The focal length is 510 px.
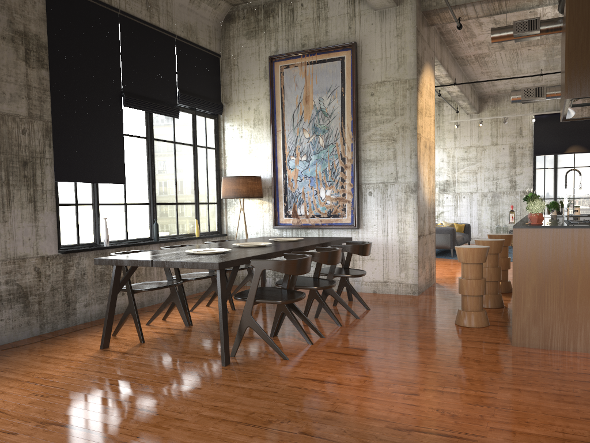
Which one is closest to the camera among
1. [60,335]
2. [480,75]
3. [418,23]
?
[60,335]

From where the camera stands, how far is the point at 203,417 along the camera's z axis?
369cm

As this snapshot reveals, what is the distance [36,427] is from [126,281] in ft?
7.65

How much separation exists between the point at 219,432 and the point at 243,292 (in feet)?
7.06

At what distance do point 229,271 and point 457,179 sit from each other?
13259 millimetres

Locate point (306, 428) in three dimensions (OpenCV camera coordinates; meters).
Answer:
(0.08, 1.30, 3.48)

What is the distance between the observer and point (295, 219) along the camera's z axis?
30.2ft

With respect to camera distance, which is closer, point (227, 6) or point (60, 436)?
point (60, 436)

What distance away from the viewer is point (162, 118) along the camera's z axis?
841 centimetres

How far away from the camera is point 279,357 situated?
511cm

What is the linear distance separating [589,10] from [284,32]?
17.7 ft

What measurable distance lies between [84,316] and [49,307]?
22.2 inches

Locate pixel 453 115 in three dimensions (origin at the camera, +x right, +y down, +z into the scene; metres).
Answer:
(5.77, -4.48, 18.63)

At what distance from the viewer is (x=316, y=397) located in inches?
159

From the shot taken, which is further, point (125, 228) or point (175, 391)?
point (125, 228)

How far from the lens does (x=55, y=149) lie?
647cm

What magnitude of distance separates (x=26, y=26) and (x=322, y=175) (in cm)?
487

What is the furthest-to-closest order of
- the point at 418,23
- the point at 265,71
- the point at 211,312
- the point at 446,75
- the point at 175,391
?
the point at 446,75
the point at 265,71
the point at 418,23
the point at 211,312
the point at 175,391

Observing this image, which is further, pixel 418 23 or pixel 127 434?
pixel 418 23

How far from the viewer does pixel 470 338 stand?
567cm

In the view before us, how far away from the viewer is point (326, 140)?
8.85 m

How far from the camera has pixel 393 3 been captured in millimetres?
8077

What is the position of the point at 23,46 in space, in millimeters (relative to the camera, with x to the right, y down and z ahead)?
(-3215, -2269, 6057)
